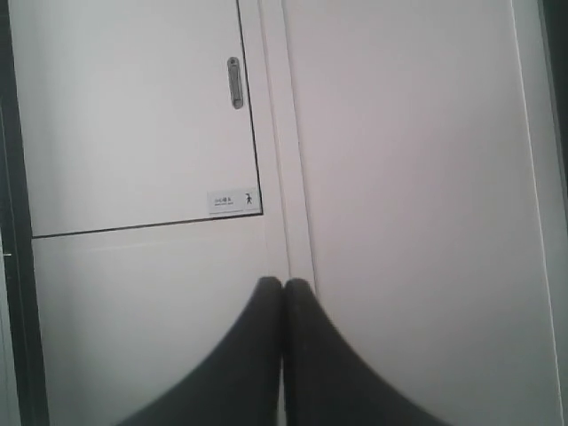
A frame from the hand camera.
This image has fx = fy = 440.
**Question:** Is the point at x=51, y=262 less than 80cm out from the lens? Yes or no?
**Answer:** no

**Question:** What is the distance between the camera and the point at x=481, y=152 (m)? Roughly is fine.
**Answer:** I'd say 1.07m.

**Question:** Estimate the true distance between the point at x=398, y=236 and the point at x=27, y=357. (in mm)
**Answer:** I get 1183mm.

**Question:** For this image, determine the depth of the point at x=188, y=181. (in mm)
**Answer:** Roughly 1282mm from the viewpoint.

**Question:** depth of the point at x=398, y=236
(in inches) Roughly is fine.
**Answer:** It's 44in away.

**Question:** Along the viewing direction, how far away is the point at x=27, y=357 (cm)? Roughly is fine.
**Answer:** Depth: 137cm.

